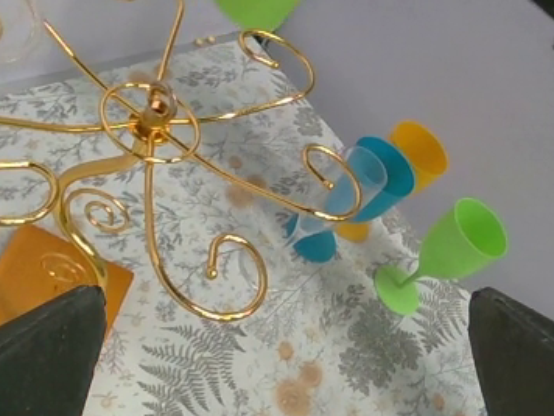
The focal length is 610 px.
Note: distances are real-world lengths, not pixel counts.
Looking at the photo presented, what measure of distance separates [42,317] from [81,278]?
0.499m

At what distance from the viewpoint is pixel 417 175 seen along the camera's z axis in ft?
2.392

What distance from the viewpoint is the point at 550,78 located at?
77.8 centimetres

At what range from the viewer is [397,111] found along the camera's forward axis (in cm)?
93.9

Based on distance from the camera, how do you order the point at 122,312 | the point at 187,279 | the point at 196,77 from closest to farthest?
the point at 122,312
the point at 187,279
the point at 196,77

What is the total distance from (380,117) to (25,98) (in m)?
0.521

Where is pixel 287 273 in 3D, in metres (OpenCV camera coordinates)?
(0.013, 0.081, 0.752)

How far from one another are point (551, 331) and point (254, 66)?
0.888 meters

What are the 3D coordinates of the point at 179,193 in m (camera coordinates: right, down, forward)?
(-0.117, -0.017, 0.740)

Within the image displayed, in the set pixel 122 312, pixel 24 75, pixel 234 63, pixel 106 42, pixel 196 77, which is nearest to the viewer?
pixel 122 312

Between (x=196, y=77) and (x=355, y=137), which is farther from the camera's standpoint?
(x=355, y=137)

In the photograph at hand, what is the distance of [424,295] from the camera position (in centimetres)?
85.2

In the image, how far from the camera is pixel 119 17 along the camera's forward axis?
763 mm

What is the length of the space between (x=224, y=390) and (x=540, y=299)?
53.2 cm

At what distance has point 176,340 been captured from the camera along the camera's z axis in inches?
24.72

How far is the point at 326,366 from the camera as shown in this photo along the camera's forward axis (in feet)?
2.299

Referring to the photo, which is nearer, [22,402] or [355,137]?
[22,402]

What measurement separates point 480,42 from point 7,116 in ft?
1.991

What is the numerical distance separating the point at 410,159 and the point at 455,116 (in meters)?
0.146

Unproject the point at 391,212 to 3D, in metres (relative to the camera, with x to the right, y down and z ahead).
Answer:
(0.175, 0.007, 0.920)

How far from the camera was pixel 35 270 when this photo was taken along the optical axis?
57.6 cm

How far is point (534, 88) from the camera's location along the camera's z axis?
795mm

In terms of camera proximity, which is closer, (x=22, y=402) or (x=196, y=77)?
(x=22, y=402)
